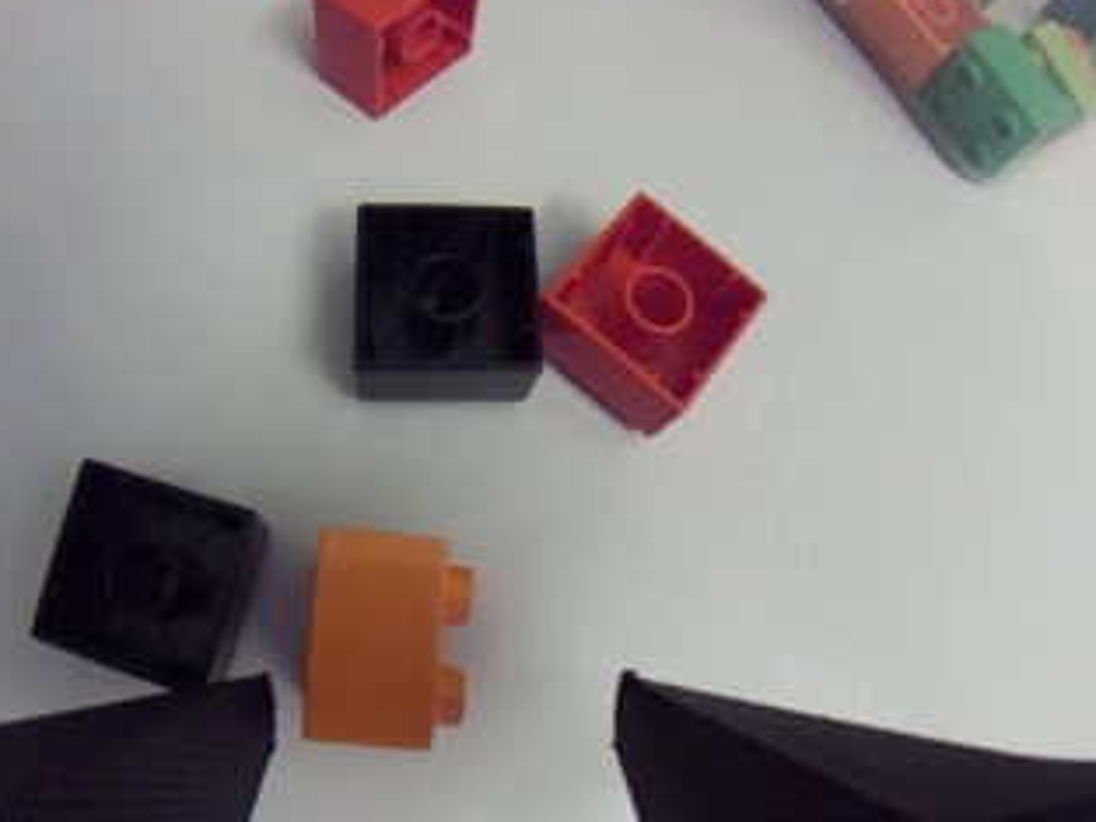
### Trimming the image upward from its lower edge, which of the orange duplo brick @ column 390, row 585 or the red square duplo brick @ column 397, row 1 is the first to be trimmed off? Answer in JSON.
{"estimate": "the orange duplo brick"}

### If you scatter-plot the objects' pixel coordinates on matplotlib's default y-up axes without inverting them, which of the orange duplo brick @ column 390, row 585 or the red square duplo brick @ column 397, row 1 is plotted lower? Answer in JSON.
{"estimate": "the red square duplo brick"}

